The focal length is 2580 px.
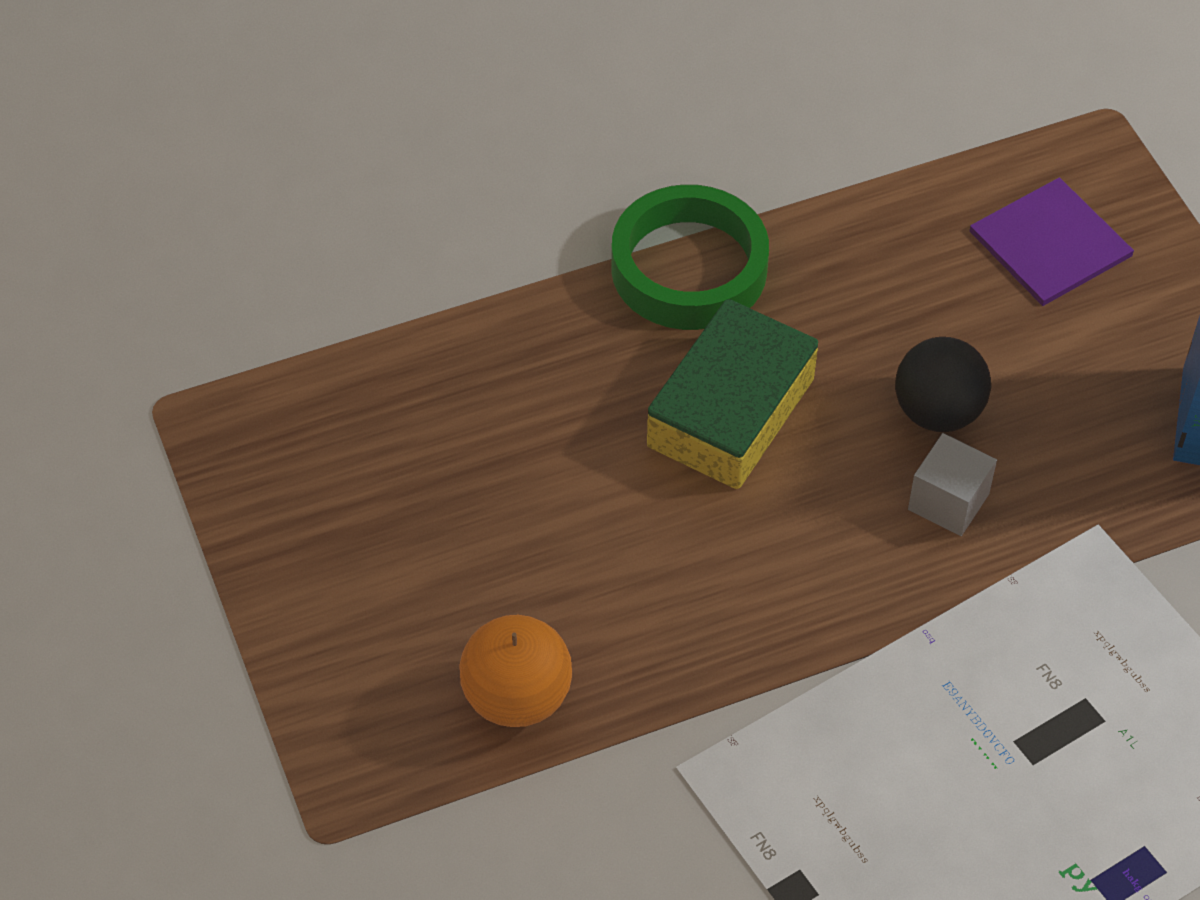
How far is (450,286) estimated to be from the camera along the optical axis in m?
1.615

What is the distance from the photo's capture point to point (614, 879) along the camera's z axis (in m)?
1.381

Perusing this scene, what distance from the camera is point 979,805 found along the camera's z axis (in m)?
1.406

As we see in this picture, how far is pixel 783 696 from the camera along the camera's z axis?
144.6cm

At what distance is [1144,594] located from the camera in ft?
4.870

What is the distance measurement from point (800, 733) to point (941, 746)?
7.8 cm

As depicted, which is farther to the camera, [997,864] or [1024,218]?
[1024,218]

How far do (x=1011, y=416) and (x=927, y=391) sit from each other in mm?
75

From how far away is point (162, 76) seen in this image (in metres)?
1.717

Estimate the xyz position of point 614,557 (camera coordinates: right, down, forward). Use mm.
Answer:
(8, 62, 1497)

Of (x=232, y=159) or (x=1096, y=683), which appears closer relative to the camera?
(x=1096, y=683)

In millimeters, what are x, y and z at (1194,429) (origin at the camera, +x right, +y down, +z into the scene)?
(347, -12, 1510)

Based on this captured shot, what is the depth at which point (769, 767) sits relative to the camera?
1.418 m

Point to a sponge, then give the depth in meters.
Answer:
(731,393), 1.518 meters

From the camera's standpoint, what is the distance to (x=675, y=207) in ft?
5.351

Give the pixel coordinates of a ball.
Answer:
(943,384)

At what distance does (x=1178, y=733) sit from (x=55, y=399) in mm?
689

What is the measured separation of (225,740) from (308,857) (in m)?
0.087

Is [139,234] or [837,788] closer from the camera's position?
[837,788]
